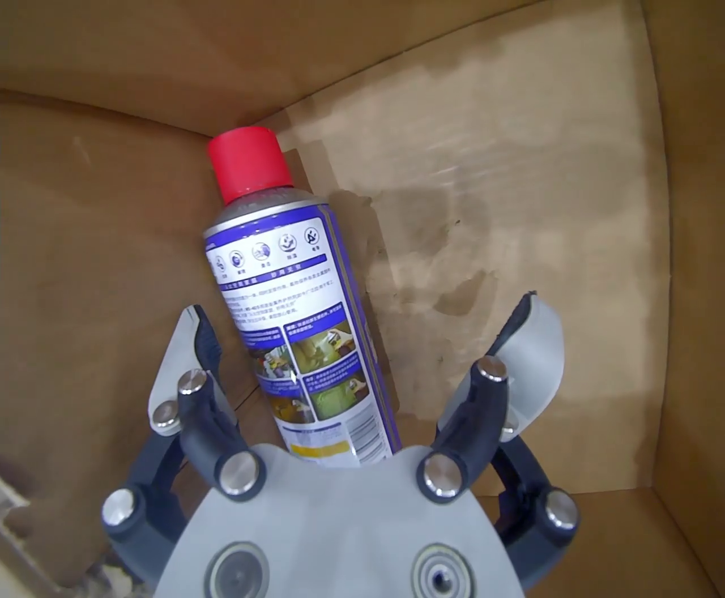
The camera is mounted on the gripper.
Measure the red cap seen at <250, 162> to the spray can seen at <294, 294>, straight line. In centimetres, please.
Just about 5.9cm.
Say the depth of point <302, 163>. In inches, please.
The depth is 6.1in.
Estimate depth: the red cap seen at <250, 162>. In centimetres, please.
The depth is 11.4cm.
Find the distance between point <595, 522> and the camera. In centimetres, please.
It's 15.1cm away.
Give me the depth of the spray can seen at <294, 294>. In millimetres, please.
That's 111mm.
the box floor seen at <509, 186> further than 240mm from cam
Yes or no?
No
